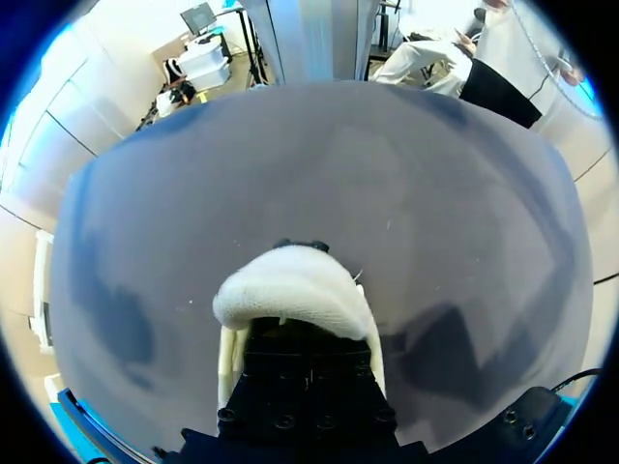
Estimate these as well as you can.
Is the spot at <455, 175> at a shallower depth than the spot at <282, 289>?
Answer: nope
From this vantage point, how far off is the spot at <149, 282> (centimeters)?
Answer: about 17.8 cm
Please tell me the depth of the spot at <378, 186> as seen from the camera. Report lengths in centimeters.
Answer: about 18.6 cm
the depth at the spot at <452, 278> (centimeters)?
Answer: about 15.3 cm
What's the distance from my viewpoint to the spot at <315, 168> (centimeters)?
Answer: about 19.8 cm
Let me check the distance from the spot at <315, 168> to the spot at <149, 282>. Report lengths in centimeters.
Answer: about 22.5 cm
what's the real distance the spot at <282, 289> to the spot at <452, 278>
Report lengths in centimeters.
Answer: about 17.0 cm
